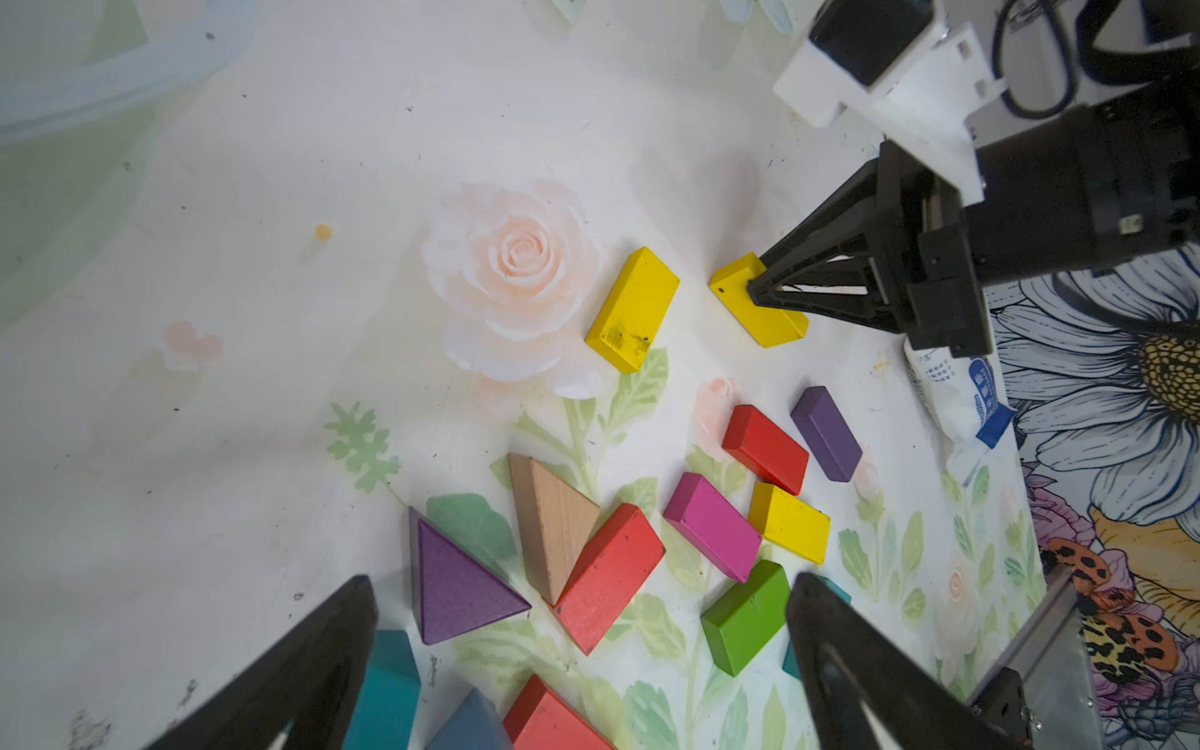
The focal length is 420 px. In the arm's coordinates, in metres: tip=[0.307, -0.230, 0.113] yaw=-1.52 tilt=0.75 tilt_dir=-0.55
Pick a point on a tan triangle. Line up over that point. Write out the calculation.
Tan triangle: pixel (553, 519)
Where the gripper would land: (476, 511)
Error right in the image ~ 0.025 m
Error up in the image ~ 0.000 m
Image right, in the arm's axes = (cos(yaw), sin(yaw)) = (cos(-1.52), sin(-1.52)) = (0.051, -0.999)
Image up, in the arm's axes = (-sin(yaw), cos(yaw)) = (0.999, 0.051)
Move = error right * image right + error up * image up = 0.025 * (0.051, -0.999) + 0.000 * (0.999, 0.051) = (0.001, -0.025) m
Target = tip + move = (0.307, -0.230) + (0.001, -0.025) = (0.308, -0.255) m
Distance to move = sqrt(0.001**2 + (-0.025)**2) = 0.025 m
Lined up to begin with (within 0.02 m)? 0.025 >= 0.02, so no
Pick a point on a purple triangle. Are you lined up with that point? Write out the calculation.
Purple triangle: pixel (454, 585)
Where the gripper would land: (476, 511)
Error right in the image ~ -0.015 m
Error up in the image ~ -0.018 m
Image right, in the arm's axes = (cos(yaw), sin(yaw)) = (cos(-1.52), sin(-1.52)) = (0.051, -0.999)
Image up, in the arm's axes = (-sin(yaw), cos(yaw)) = (0.999, 0.051)
Move = error right * image right + error up * image up = -0.015 * (0.051, -0.999) + (-0.018) * (0.999, 0.051) = (-0.019, 0.014) m
Target = tip + move = (0.307, -0.230) + (-0.019, 0.014) = (0.288, -0.216) m
Distance to move = sqrt((-0.019)**2 + 0.014**2) = 0.024 m
Lined up (within 0.02 m)? 0.024 >= 0.02, so no
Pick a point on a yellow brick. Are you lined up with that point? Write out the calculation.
Yellow brick: pixel (757, 312)
Where the gripper would land: (476, 511)
Error right in the image ~ 0.177 m
Error up in the image ~ 0.103 m
Image right, in the arm's axes = (cos(yaw), sin(yaw)) = (cos(-1.52), sin(-1.52)) = (0.051, -0.999)
Image up, in the arm's axes = (-sin(yaw), cos(yaw)) = (0.999, 0.051)
Move = error right * image right + error up * image up = 0.177 * (0.051, -0.999) + 0.103 * (0.999, 0.051) = (0.112, -0.172) m
Target = tip + move = (0.307, -0.230) + (0.112, -0.172) = (0.419, -0.402) m
Distance to move = sqrt(0.112**2 + (-0.172)**2) = 0.205 m
Lined up (within 0.02 m)? 0.205 >= 0.02, so no
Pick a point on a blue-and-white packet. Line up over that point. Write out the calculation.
Blue-and-white packet: pixel (960, 402)
Where the gripper would land: (476, 511)
Error right in the image ~ 0.405 m
Error up in the image ~ 0.050 m
Image right, in the arm's axes = (cos(yaw), sin(yaw)) = (cos(-1.52), sin(-1.52)) = (0.051, -0.999)
Image up, in the arm's axes = (-sin(yaw), cos(yaw)) = (0.999, 0.051)
Move = error right * image right + error up * image up = 0.405 * (0.051, -0.999) + 0.050 * (0.999, 0.051) = (0.071, -0.402) m
Target = tip + move = (0.307, -0.230) + (0.071, -0.402) = (0.378, -0.632) m
Distance to move = sqrt(0.071**2 + (-0.402)**2) = 0.408 m
Lined up to begin with (within 0.02 m)? 0.408 >= 0.02, so no
